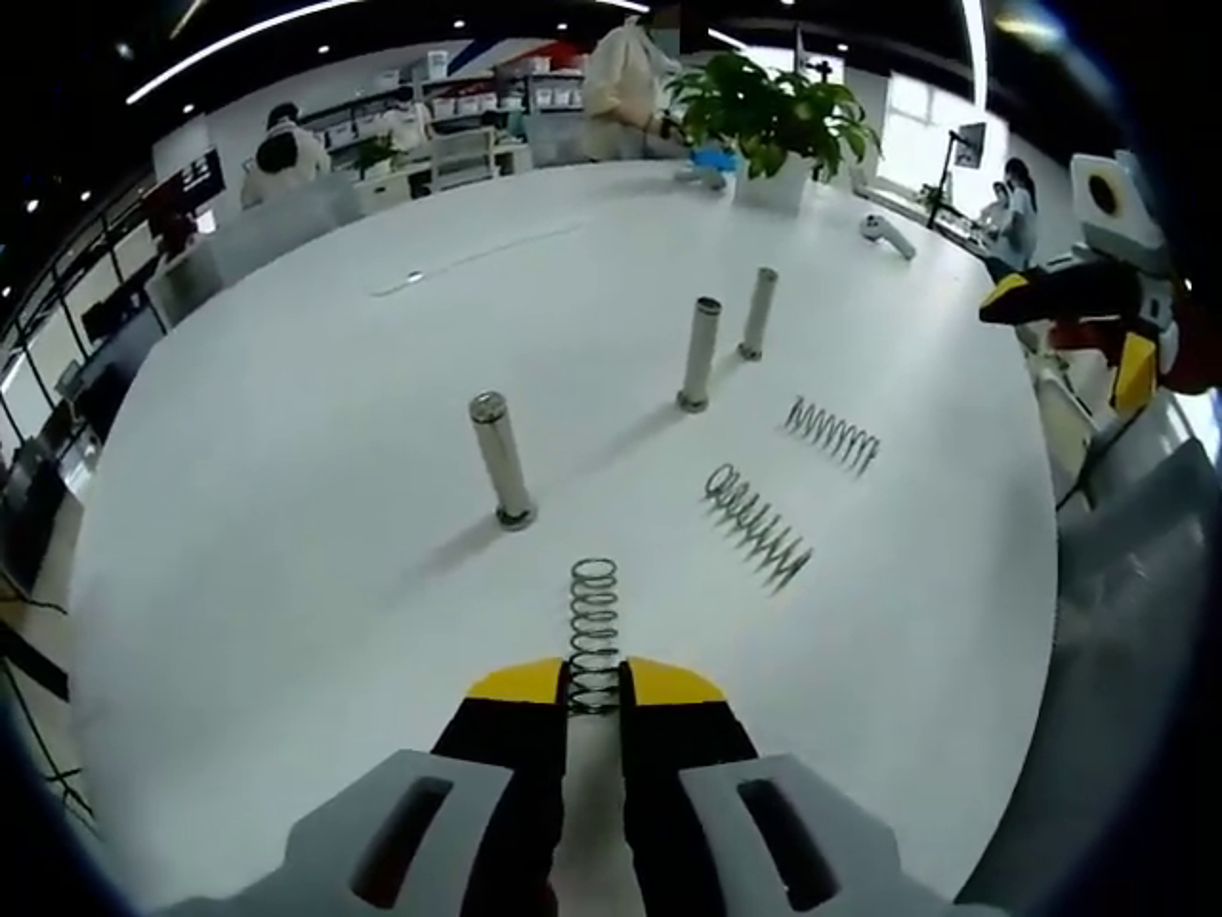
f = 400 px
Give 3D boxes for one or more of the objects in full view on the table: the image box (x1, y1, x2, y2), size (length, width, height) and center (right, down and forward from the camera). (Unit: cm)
metal cylindrical rod: [470, 392, 537, 531]; [1.2, 1.1, 5.9]; [-3.6, 0.5, 13.5] cm

